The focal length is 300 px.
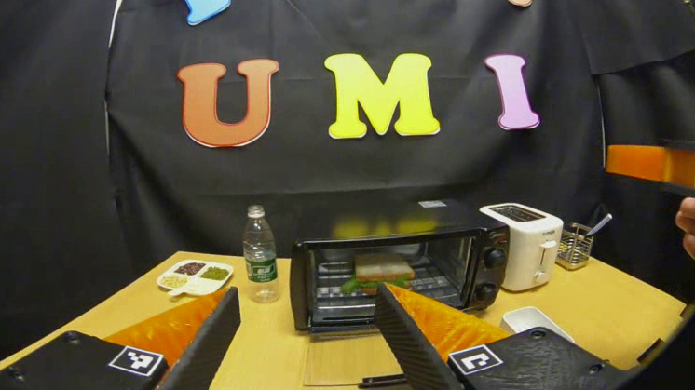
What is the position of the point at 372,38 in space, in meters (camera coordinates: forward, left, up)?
(0.787, -0.089, 0.533)

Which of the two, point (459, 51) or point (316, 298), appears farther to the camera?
point (459, 51)

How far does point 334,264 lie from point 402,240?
0.259m

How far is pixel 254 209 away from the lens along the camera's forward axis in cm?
51.1

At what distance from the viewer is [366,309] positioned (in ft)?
1.490

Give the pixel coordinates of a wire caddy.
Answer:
[574,244]

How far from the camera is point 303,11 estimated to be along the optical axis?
0.743 metres

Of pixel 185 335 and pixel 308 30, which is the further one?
pixel 308 30

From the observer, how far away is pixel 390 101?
822 millimetres

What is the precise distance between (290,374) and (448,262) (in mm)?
339

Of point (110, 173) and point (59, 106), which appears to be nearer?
point (59, 106)

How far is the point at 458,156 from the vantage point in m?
0.845

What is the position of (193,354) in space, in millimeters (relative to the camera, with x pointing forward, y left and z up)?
(80, 50, -66)

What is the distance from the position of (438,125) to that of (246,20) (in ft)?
2.282

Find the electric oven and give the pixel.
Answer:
[402, 267]

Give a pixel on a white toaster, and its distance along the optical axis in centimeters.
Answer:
(524,244), 46.7 centimeters

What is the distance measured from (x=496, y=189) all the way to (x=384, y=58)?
574 mm

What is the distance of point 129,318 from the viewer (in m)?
0.382

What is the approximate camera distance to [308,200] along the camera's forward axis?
2.697 feet

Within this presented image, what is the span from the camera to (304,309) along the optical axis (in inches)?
16.43

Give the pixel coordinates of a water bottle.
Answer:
(260, 256)
